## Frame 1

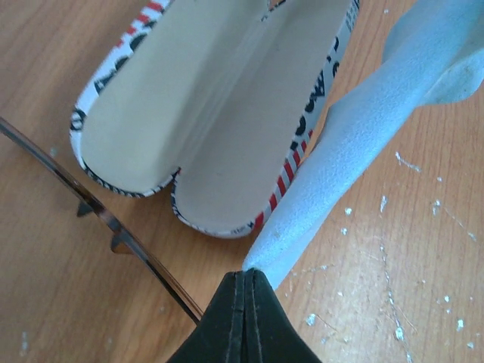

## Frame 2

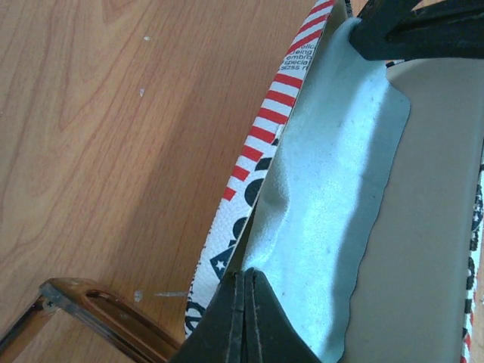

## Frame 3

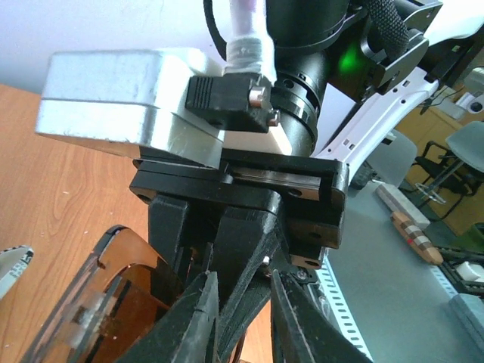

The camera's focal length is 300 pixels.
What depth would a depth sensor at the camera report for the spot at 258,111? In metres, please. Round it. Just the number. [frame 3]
0.08

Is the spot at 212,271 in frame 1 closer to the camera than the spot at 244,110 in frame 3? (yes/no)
No

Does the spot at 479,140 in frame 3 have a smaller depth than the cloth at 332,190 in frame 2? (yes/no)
No

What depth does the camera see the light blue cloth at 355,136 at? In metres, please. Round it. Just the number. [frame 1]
0.09

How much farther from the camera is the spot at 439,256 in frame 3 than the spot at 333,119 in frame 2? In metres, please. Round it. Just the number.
0.57

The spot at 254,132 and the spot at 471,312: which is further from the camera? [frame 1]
spot at 471,312

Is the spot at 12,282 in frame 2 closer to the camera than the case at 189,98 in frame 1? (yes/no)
Yes

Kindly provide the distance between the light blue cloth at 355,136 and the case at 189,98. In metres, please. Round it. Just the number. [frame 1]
0.10

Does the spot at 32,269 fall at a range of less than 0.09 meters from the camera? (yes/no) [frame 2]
No

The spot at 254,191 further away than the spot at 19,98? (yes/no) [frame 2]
No

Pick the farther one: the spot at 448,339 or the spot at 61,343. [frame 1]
spot at 448,339

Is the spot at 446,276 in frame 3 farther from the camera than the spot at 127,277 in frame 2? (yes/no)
Yes

